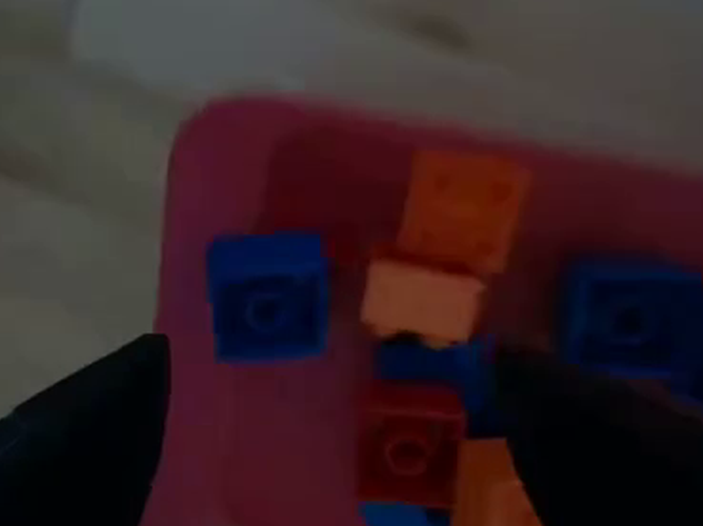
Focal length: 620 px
> Quick check: is the small blue square plastic brick located at (x=267, y=279) less than 3 inches wide?
Yes.
> Ignoring horizontal offset, is the red tray located at (x=284, y=164) down or up from the small blue square plastic brick located at (x=267, y=279) in the frame?
Up.
